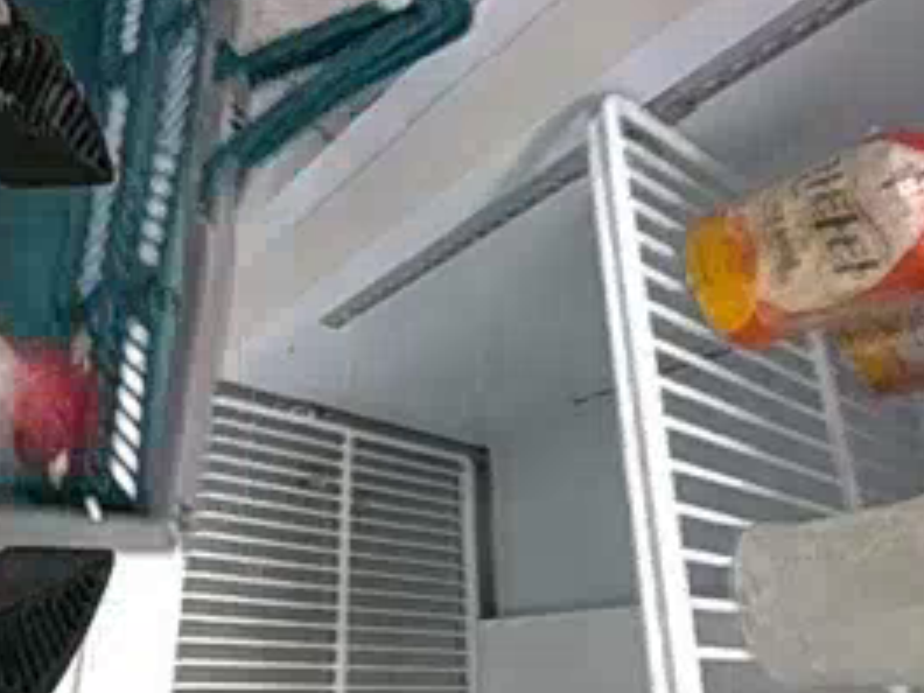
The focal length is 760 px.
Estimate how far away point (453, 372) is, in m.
0.675
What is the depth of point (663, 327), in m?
0.333
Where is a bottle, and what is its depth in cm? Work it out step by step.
Location: (873, 232)
Opposite edges: (861, 144), (912, 297)
Size in pixels = sqrt((912 - 861)^2 + (297 - 144)^2) = 161 px
Real size ≈ 6.0 cm
Depth = focal length * real size / size in pixels = 760 * 6.0 / 161 = 28.3 cm
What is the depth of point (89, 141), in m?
0.169
